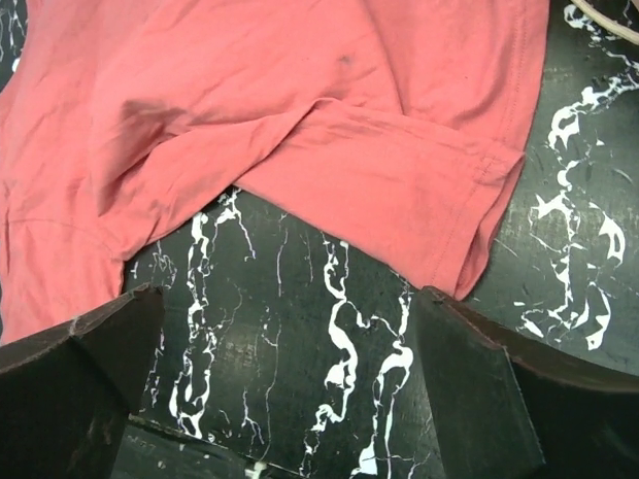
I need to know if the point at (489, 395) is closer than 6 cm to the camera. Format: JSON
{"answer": false}
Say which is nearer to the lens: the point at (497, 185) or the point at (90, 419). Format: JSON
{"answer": "point at (90, 419)"}
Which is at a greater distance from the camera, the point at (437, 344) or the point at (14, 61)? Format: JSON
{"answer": "point at (14, 61)"}
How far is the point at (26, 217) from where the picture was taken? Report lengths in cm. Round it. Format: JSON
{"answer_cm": 50}
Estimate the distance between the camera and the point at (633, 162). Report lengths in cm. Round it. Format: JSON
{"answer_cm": 26}
